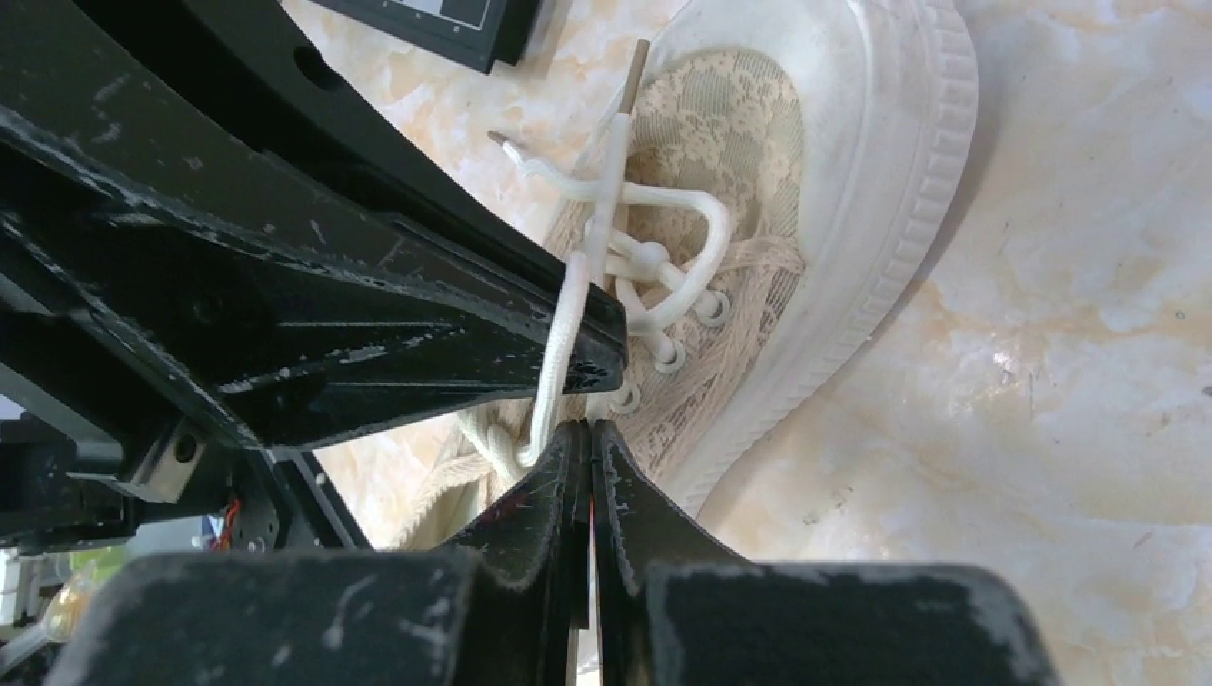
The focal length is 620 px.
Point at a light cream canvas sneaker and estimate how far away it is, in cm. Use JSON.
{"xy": [801, 122], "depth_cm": 13.4}
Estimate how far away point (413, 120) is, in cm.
33.1
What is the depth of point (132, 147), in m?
0.080
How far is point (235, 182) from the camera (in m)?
0.090
